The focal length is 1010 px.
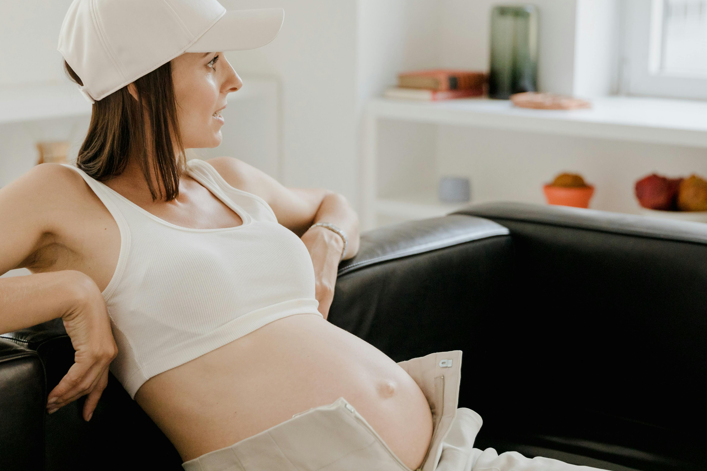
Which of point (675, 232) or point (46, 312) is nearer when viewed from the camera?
point (46, 312)

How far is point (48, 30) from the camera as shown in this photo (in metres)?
3.12

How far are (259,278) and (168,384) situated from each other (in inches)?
7.6

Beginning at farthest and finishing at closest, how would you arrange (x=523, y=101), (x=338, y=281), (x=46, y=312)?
(x=523, y=101), (x=338, y=281), (x=46, y=312)

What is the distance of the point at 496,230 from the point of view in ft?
6.35

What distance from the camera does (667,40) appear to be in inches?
129

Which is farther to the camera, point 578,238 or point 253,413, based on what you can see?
point 578,238

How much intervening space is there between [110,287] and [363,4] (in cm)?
202

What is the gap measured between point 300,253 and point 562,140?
1.92m

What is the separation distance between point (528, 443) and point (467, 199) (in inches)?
66.6

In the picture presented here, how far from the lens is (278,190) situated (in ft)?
5.66

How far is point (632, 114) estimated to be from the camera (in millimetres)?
2891

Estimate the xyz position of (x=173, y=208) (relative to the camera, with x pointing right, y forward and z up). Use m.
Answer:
(-0.26, 1.46, 0.04)

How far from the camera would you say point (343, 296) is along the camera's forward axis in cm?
164

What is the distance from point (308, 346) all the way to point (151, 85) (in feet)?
1.39

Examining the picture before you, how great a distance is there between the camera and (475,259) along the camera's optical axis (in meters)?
1.87

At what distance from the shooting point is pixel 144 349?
1323 millimetres

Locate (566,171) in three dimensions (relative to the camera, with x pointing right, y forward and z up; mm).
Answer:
(683, 3234, 206)

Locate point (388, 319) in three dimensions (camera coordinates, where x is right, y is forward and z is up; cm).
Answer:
(6, 173, -14)

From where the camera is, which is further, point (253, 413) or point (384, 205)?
point (384, 205)

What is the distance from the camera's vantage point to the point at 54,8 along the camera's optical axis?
3.12 meters

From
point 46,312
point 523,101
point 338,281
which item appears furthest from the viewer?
point 523,101

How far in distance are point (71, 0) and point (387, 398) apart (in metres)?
2.31
